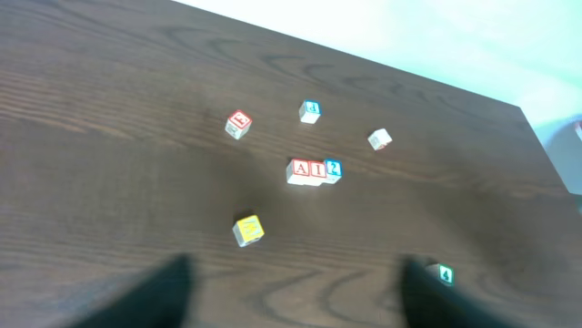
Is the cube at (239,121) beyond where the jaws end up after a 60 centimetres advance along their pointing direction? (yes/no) No
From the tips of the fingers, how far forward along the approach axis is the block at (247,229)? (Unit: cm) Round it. About 25 centimetres.
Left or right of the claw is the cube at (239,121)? Left, that's it.
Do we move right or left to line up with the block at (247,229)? Pretty sure it's left.
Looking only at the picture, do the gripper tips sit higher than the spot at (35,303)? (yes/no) Yes.
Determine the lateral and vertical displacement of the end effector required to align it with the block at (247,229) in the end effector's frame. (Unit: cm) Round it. It's 6 centimetres left and 18 centimetres down in the gripper's frame.
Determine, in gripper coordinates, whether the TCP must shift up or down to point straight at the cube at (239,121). In gripper coordinates, pointing straight at the cube at (239,121) requires the gripper to move down.
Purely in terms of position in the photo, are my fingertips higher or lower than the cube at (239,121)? In the photo, the fingertips appear lower than the cube at (239,121).
